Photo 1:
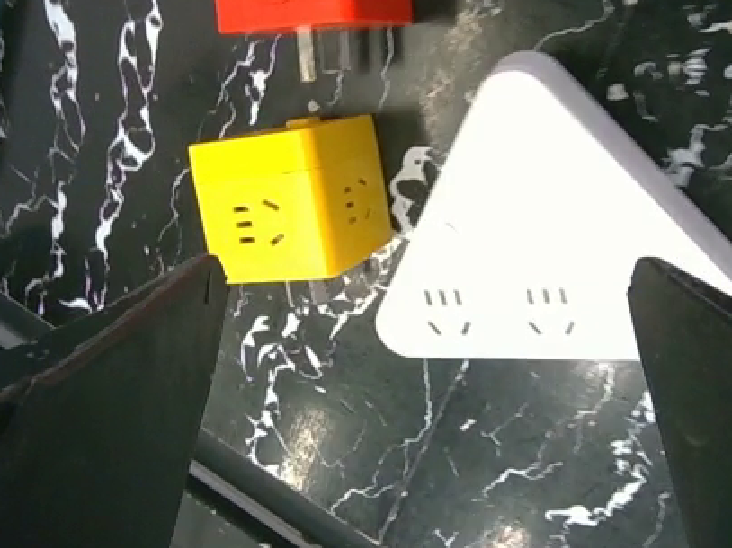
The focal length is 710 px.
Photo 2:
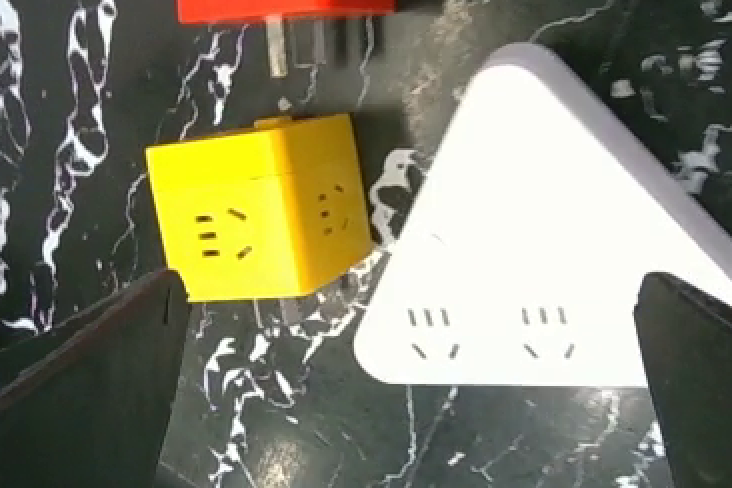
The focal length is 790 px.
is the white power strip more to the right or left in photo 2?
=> Right
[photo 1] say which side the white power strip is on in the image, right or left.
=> Right
